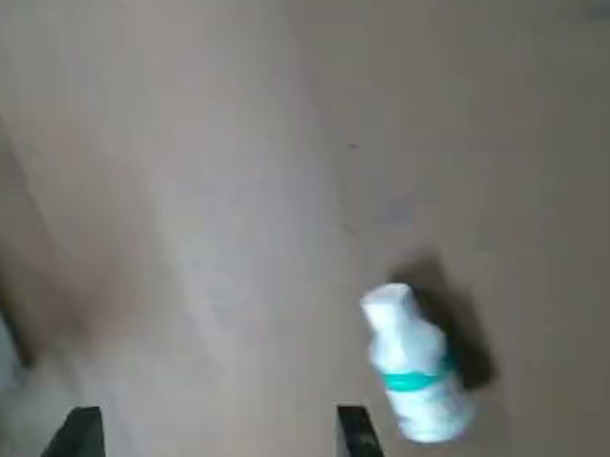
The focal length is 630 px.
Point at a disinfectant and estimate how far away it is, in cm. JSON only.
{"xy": [412, 360], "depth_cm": 39.1}
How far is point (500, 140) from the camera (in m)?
0.368
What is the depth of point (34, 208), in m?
0.491
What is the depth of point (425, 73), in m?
0.368
